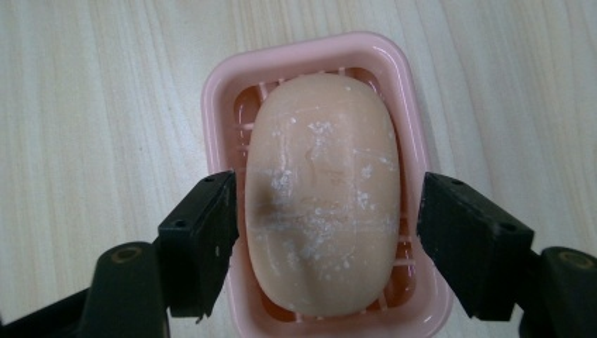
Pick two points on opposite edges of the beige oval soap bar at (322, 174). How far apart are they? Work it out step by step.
Real span ≈ 8.8 cm
Endpoints: (322, 75), (322, 314)
Span in pixels = 314 - 75 = 239 px
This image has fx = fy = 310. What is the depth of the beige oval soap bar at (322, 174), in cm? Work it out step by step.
Distance from the camera = focal length × real span / span in pixels = 310 × 8.8 / 239 = 11.4 cm
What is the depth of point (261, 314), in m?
0.120
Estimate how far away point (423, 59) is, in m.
0.151
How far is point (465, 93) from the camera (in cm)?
14.8
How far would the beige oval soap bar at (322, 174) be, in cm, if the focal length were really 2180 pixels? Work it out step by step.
Distance from the camera = focal length × real span / span in pixels = 2180 × 8.8 / 239 = 80.3 cm
